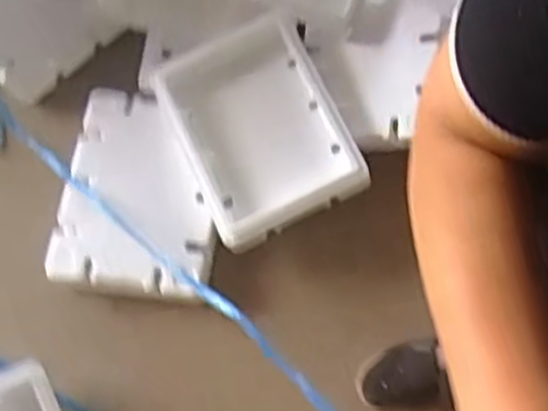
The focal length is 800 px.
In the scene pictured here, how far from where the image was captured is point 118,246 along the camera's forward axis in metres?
1.377

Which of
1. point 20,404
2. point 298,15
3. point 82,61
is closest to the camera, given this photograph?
point 20,404

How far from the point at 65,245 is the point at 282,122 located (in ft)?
1.376

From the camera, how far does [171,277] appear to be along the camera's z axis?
1328 millimetres

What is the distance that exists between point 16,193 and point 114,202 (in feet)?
0.624

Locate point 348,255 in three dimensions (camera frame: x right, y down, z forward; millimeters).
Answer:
(132, 88, 1395)

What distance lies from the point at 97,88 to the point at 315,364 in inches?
25.48

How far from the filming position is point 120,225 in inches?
54.52

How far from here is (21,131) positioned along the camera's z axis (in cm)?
152.0

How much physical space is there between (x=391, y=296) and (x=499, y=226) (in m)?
1.045

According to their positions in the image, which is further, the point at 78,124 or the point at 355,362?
the point at 78,124

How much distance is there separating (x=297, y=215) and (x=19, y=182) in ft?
1.671

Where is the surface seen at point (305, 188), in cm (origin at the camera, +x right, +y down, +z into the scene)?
(5.2, -2.7, 131.2)

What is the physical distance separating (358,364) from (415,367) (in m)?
0.131

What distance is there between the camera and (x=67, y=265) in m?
1.375

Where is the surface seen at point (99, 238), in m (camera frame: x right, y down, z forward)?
(-0.289, 0.057, 1.382)

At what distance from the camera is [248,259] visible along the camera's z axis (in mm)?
1366

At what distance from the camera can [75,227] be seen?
139.7 centimetres

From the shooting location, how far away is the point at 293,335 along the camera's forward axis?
1.372 meters

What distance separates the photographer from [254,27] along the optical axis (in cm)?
141.6

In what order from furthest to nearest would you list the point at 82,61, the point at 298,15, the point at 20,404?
the point at 82,61
the point at 298,15
the point at 20,404

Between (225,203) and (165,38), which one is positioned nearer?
(225,203)

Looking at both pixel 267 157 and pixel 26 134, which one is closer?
pixel 267 157
